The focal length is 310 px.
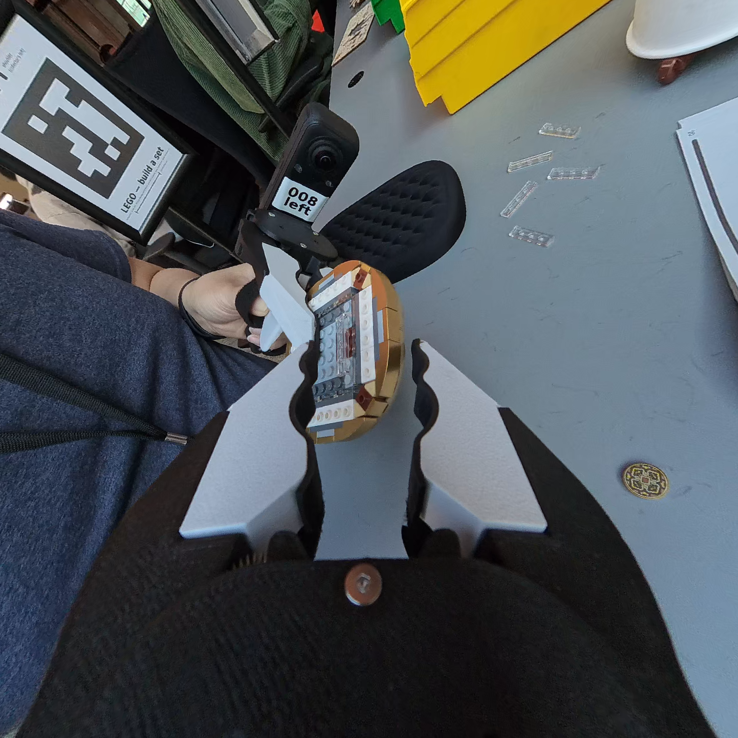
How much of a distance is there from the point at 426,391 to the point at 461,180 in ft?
0.897

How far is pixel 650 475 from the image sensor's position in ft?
0.470

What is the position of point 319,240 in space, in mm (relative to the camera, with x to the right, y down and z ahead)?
(-43, -111, 268)

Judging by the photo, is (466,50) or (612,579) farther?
(466,50)

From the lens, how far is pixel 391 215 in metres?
0.304

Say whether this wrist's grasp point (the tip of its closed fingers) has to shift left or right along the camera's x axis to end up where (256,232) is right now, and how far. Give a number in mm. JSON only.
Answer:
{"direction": "left", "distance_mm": 80}

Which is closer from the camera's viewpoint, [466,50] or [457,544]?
[457,544]

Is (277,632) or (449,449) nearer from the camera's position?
(277,632)

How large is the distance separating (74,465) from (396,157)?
1.405 ft

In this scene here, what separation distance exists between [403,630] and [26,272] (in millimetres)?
359

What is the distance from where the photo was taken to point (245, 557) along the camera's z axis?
0.064 meters

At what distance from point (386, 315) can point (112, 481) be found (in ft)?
0.775

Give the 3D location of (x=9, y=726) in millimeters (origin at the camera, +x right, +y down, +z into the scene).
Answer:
(-223, 221, 192)

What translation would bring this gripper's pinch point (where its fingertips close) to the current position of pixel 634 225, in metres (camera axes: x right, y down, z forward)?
(0.164, -0.074, 0.036)

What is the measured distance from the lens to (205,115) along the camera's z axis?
37.26 inches

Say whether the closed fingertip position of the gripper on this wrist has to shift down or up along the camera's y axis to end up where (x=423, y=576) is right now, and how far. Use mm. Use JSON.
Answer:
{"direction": "down", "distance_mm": 47}

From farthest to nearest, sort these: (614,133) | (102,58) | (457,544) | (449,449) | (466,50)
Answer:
(102,58) > (466,50) > (614,133) > (449,449) > (457,544)

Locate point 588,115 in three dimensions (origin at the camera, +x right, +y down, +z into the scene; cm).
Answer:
(16.8, -19.4, 23.7)

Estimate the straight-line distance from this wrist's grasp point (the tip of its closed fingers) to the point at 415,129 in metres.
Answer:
0.353

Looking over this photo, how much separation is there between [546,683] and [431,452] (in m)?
0.044

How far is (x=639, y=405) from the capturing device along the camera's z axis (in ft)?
0.515

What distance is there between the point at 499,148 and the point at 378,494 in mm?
314

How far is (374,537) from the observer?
212 mm

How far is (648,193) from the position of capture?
191mm

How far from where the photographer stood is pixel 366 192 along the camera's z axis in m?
0.381

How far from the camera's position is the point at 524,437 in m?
0.083

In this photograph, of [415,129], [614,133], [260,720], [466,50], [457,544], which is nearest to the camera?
[260,720]
